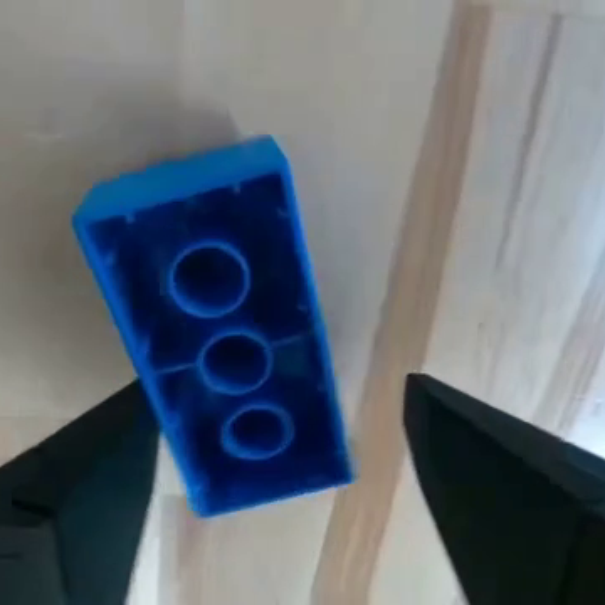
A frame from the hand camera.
Centering the tool tip on the blue block seen at (236, 345) calls for a sideways translation of 1 cm to the left.
